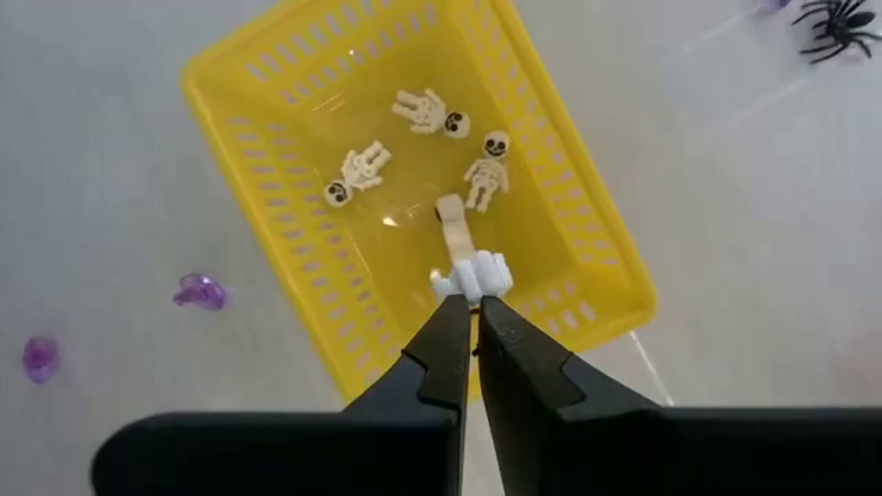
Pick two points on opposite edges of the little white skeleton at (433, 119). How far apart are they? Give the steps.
Actual size ≈ 3.4 cm
Edge pixels: (397, 92), (461, 139)
Apparent size = √((461 − 397)² + (139 − 92)²) = 79 px
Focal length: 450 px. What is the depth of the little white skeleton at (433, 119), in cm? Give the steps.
Distance = focal length × actual size / apparent size = 450 × 3.4 / 79 = 19.4 cm
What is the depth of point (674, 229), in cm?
19.7
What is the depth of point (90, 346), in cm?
23.1
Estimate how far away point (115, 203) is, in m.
0.223
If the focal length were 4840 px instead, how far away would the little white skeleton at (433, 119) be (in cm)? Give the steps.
Distance = focal length × actual size / apparent size = 4840 × 3.4 / 79 = 208.3 cm
